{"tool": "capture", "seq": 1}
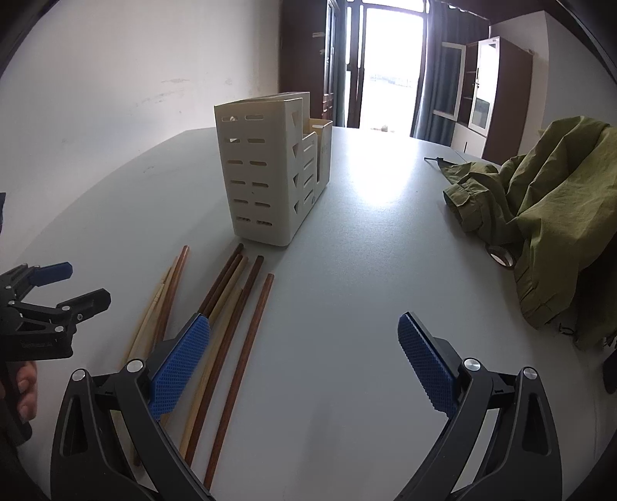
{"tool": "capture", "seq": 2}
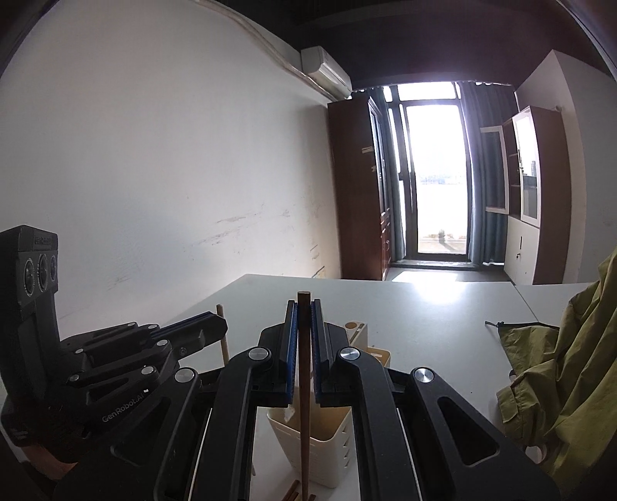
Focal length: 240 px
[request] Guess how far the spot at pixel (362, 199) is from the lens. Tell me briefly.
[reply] It's 218.2 cm away.
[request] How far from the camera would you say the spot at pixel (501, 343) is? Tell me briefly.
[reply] 39.6 cm from the camera.
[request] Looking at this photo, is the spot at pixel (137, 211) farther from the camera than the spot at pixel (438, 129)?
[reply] No
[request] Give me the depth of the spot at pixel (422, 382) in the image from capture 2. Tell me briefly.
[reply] 6.1 cm, roughly.
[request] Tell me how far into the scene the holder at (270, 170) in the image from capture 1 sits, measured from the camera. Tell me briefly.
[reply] I'd estimate 21.6 cm.
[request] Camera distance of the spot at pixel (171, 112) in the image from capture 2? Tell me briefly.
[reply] It's roughly 72.1 cm from the lens.
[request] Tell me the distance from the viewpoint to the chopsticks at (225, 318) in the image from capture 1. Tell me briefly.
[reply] The camera is 20.2 cm from the chopsticks at (225, 318) in the image from capture 1.
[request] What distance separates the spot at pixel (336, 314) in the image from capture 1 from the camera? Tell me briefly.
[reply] Around 21.4 cm.
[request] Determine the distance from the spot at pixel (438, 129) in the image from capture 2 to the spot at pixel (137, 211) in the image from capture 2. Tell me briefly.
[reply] Just about 328.6 cm.
